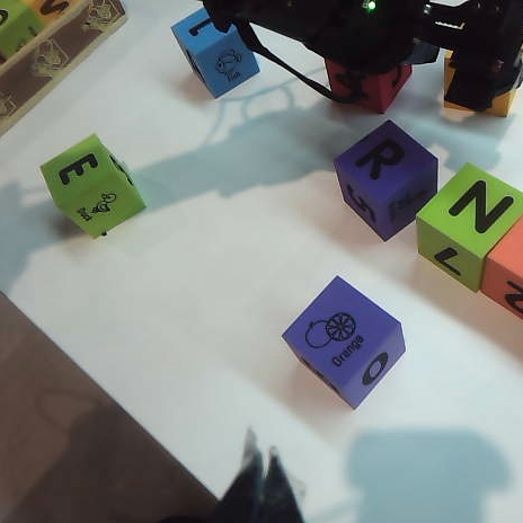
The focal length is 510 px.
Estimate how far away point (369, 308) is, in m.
0.306
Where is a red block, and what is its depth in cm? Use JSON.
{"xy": [377, 89], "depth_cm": 41.0}
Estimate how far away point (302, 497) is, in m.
0.317
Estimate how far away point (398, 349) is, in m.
0.328
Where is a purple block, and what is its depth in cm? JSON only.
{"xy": [346, 338], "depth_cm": 30.1}
